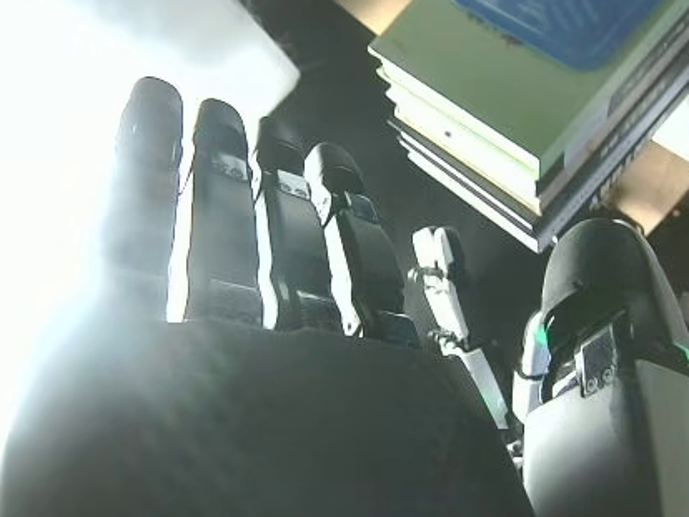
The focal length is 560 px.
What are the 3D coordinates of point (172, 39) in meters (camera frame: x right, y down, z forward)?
(-0.246, -0.316, 0.832)

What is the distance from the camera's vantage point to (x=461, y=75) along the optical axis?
1.362 ft

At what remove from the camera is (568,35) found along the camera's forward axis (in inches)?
16.18

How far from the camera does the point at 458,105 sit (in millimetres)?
407

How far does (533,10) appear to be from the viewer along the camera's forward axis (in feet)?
1.390

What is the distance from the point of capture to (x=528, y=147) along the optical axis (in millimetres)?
385

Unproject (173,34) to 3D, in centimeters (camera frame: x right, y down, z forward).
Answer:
(-24.3, -32.2, 83.0)

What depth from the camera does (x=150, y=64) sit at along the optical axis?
84.4 centimetres

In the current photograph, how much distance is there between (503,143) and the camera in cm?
40.3

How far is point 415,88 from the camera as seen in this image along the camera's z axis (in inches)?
17.25

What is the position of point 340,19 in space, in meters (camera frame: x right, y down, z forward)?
(-0.006, -0.459, 1.083)

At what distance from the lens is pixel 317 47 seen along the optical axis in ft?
3.586
